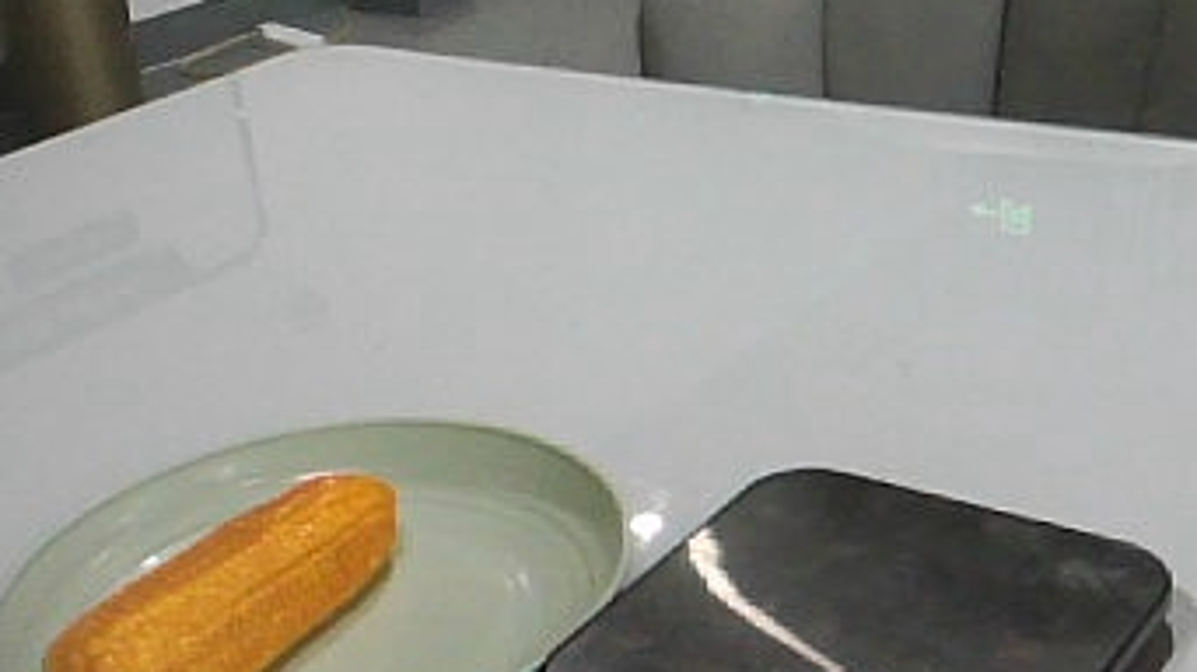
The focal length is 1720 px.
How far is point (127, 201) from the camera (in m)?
0.959
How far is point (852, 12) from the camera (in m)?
1.254
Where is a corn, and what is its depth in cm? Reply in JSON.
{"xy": [183, 635], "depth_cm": 49.2}
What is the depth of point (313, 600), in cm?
53.1
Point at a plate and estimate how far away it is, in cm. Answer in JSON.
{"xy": [509, 526], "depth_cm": 58.8}
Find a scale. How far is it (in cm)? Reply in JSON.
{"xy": [859, 652], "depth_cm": 45.8}
